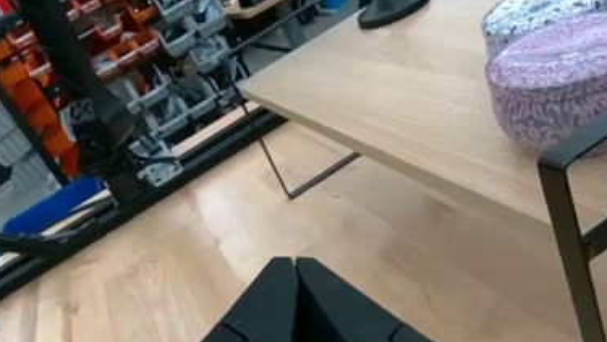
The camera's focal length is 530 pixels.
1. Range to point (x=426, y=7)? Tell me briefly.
Its depth is about 489 mm.
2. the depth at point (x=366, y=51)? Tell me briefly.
I'd estimate 456 mm.
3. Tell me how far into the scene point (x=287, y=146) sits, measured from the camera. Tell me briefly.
Close to 734 mm.
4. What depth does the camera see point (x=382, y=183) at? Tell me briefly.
That's 556 mm.
